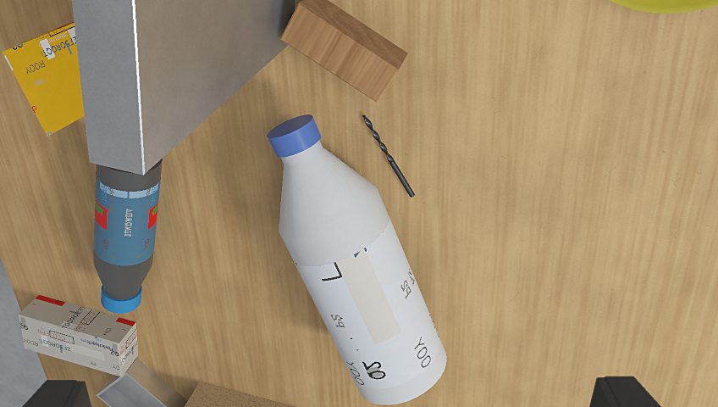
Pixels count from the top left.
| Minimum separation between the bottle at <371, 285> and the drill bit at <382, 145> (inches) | 0.6 |
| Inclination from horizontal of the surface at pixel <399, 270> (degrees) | 75 |
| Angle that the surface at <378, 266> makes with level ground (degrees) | 50 |
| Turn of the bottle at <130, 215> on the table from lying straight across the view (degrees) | 76 |
